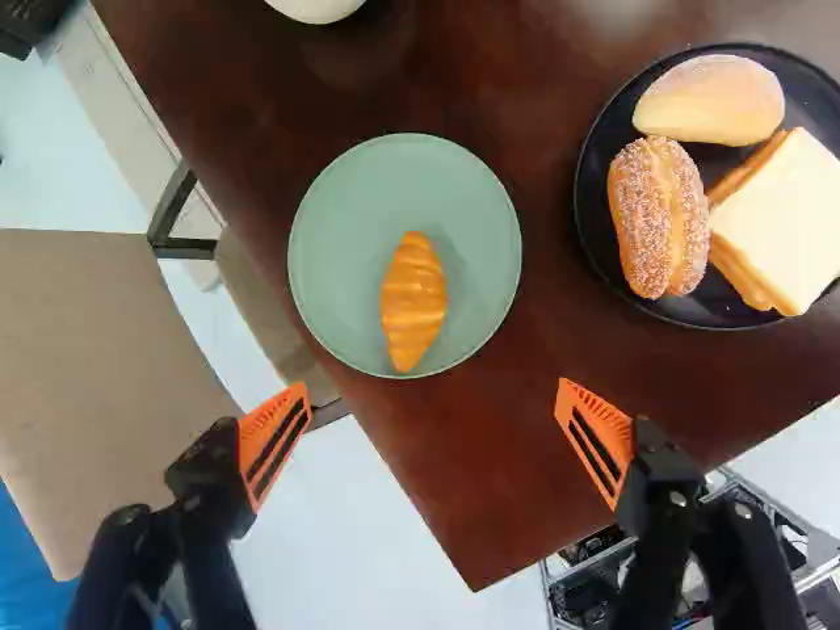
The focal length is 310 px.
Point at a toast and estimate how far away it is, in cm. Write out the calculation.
Location: (782, 217)
Opposite edges: (774, 137), (774, 310)
Span in the image = 310 - 137 = 173 px
Real span ≈ 14.7 cm
Distance from the camera = focal length * real span / span in the image = 310 * 14.7 / 173 = 26.3 cm
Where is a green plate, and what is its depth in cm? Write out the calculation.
Location: (334, 263)
Opposite edges: (288, 256), (521, 256)
Span in the image = 521 - 288 = 233 px
Real span ≈ 26.0 cm
Distance from the camera = focal length * real span / span in the image = 310 * 26.0 / 233 = 34.6 cm
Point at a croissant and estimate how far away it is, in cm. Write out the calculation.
Location: (414, 302)
Opposite edges: (413, 231), (413, 368)
Span in the image = 368 - 231 = 137 px
Real span ≈ 14.0 cm
Distance from the camera = focal length * real span / span in the image = 310 * 14.0 / 137 = 31.7 cm
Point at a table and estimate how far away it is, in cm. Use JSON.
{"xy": [486, 460], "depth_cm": 34.5}
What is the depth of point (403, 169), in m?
0.335
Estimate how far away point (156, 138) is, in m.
1.325
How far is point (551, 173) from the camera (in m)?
0.318
